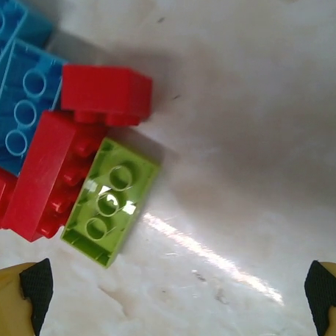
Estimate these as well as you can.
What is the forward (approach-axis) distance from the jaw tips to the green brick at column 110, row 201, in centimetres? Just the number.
6.1

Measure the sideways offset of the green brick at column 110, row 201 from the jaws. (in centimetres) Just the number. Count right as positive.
-3.5

